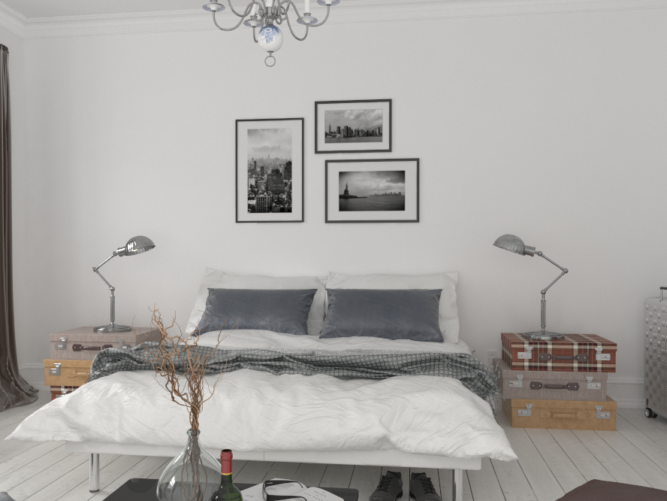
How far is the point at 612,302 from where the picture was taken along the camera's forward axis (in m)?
4.91

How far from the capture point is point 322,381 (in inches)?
122

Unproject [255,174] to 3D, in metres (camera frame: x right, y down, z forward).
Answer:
(-0.62, -0.60, 5.23)

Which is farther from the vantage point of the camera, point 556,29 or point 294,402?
point 556,29

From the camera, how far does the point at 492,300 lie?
502cm

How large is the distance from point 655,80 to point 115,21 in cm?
415

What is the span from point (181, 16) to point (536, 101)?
282 centimetres

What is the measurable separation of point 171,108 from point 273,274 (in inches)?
61.5

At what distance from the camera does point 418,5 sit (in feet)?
16.6

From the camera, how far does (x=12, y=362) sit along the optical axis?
513cm

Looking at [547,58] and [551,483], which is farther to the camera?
[547,58]

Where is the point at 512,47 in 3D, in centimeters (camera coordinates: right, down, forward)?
(133, -151, 502)

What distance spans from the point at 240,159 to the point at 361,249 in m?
1.19

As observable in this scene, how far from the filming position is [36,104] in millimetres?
5459

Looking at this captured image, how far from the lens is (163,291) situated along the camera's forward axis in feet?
17.4

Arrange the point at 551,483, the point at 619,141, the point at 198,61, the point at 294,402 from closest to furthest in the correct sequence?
1. the point at 294,402
2. the point at 551,483
3. the point at 619,141
4. the point at 198,61

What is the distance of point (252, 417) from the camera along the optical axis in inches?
112

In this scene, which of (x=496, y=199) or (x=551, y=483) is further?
(x=496, y=199)

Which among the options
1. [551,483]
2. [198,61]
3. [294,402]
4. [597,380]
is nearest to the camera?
[294,402]

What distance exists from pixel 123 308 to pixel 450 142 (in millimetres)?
2900

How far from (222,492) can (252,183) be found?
3791 mm

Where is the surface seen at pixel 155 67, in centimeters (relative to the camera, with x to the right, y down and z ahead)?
(-143, -147, 534)

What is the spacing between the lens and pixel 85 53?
5.41 m
